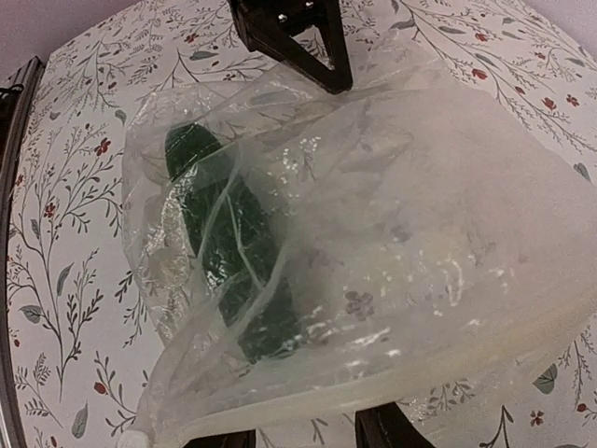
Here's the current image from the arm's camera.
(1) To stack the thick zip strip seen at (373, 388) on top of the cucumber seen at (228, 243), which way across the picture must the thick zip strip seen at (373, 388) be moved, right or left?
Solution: left
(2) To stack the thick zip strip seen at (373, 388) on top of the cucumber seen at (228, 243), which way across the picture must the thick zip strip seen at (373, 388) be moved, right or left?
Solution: left
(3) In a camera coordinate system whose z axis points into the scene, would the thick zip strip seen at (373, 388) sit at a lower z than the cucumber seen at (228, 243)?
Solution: yes
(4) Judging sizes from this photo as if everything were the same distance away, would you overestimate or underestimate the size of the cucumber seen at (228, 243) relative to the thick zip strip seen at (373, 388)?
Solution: underestimate
